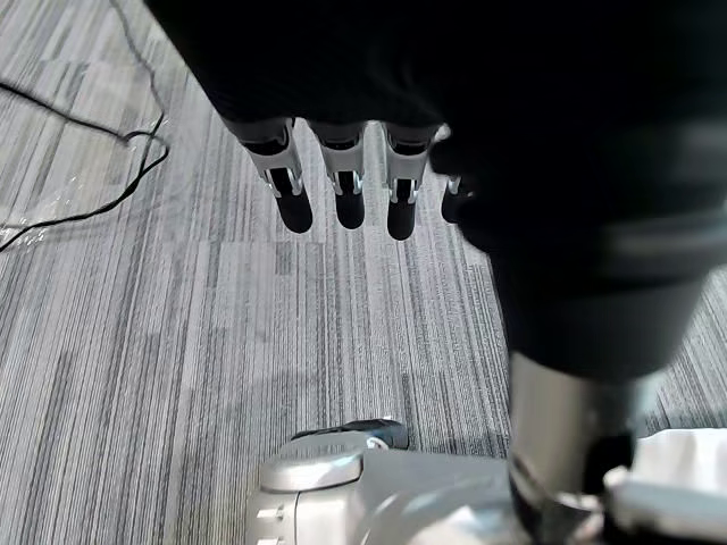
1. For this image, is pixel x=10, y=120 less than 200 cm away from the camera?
Yep
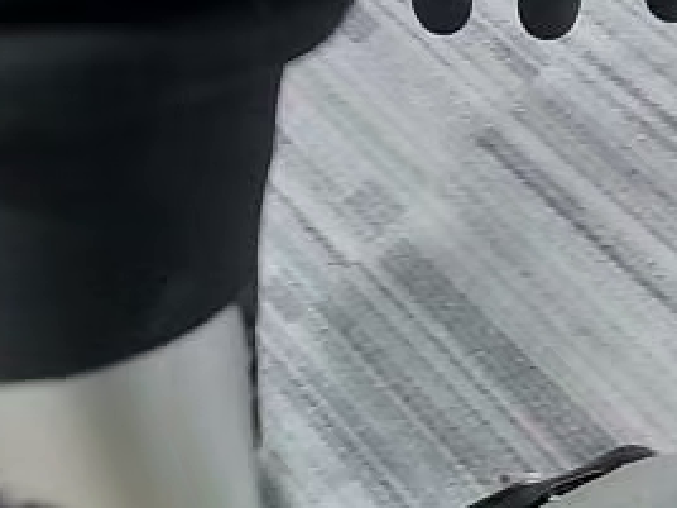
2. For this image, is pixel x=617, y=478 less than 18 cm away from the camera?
Nope
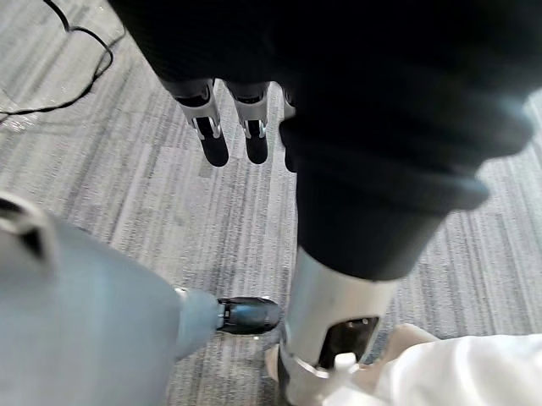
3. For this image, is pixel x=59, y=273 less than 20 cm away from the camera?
Yep
